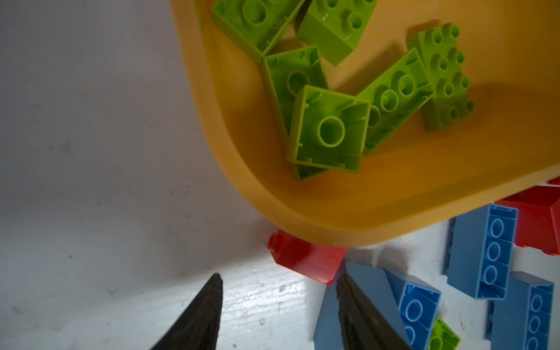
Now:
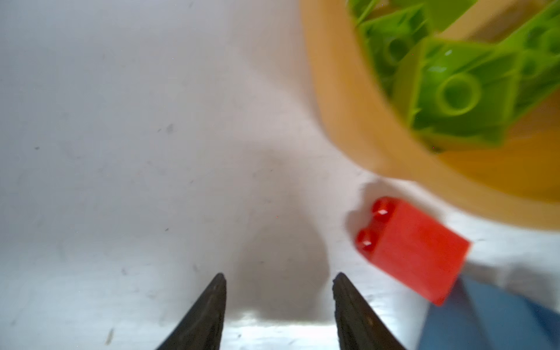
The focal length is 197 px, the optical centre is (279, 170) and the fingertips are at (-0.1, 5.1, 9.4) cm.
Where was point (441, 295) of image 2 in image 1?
[330, 279]
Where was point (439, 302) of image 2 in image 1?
[329, 283]
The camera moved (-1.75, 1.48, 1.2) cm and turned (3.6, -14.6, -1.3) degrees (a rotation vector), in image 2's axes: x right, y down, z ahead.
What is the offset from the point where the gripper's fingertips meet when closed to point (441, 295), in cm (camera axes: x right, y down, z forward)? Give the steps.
In image 1: (330, 279)
Lens distortion: small
Without the rotation = (330, 279) rotated by (-3.6, 14.6, 1.3) degrees = (389, 311)
Shift in x = 389 - 441 = -52 px
Pixels from centre = 389 - 279 = 110 px
Depth = (focal length * move right - pixels from centre * move ahead) / shift = (197 * (-1.75) - 110 * 1.2) / (-52) = (-344.75 - 132) / (-52) = -476.75 / (-52) = 9.2 cm
Right of the camera ~ 7.6 cm
Down from the camera ~ 5.5 cm
Offset = (right, down, depth) - fingertips = (7.6, 5.5, 9.2) - (-0.1, 5.1, 9.4) = (7.7, 0.4, -0.2) cm
Between the fingers? no
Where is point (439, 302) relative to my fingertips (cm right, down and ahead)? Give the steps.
In image 1: (329, 283)
Lens distortion: small
Without the rotation = (329, 283) rotated by (-3.6, 14.6, 1.3) degrees = (388, 316)
Shift in x = 388 - 439 = -51 px
Pixels from centre = 388 - 279 = 109 px
Depth = (focal length * move right - pixels from centre * move ahead) / shift = (197 * (-1.75) - 109 * 1.2) / (-51) = (-344.75 - 130.8) / (-51) = -475.55 / (-51) = 9.3 cm
Right of the camera ~ 7.6 cm
Down from the camera ~ 5.8 cm
Offset = (right, down, depth) - fingertips = (7.6, 5.8, 9.3) - (-0.1, 5.1, 9.4) = (7.7, 0.7, -0.1) cm
Between the fingers? no
